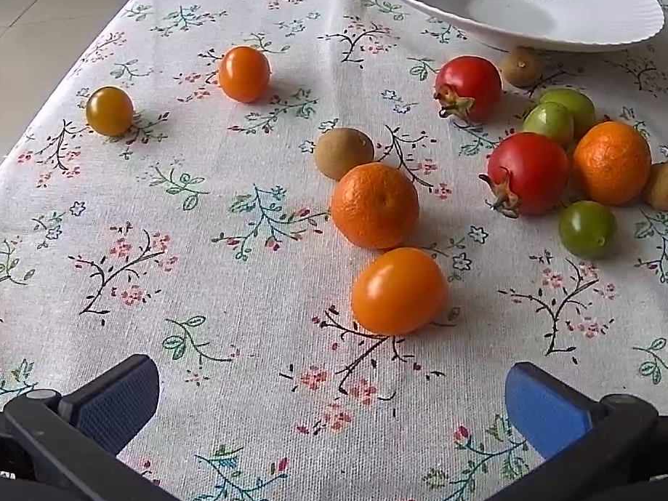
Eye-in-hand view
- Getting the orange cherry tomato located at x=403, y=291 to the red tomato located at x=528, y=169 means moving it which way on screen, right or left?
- Right.
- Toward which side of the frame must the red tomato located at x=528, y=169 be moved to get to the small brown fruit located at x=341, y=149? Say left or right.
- Left.
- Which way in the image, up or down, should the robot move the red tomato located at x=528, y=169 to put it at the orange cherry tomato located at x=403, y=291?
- Down.
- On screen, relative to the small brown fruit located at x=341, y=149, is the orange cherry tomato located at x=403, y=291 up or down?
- Down.
